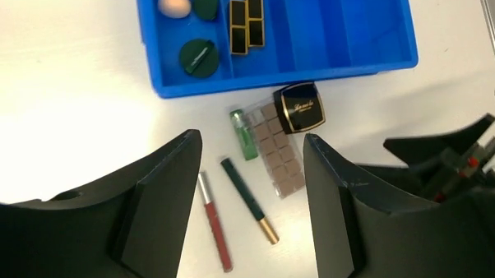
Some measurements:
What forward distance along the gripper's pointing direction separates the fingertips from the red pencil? 91 mm
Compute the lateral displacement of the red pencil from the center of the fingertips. 67 mm to the left
